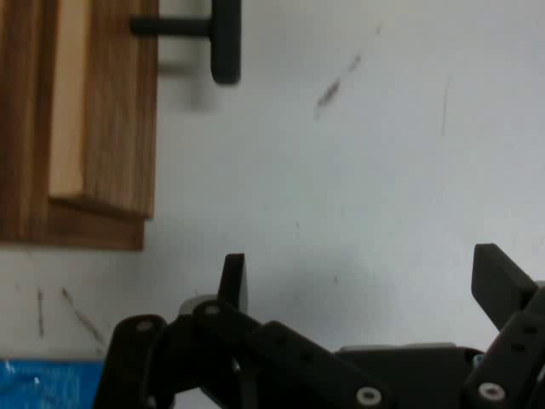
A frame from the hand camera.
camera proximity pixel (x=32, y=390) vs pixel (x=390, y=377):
pixel (x=390, y=377)
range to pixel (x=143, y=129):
28 cm
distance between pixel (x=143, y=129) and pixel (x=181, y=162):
4 cm
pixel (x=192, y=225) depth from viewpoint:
31 cm
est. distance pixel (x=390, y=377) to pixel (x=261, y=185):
21 cm
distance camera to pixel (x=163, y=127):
32 cm
